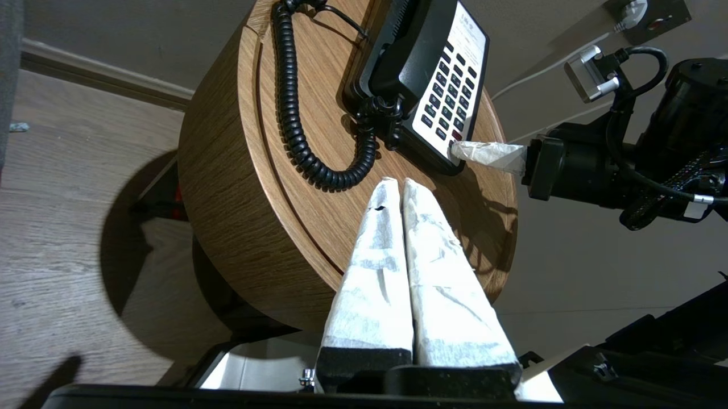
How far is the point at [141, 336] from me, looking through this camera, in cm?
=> 79.0 centimetres.
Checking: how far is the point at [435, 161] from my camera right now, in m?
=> 0.382 metres.
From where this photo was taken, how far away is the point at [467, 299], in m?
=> 0.082 metres.
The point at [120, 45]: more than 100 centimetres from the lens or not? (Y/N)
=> N.
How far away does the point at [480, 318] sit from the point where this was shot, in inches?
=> 3.1 inches.
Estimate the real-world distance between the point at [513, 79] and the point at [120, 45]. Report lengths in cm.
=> 82.4 centimetres.
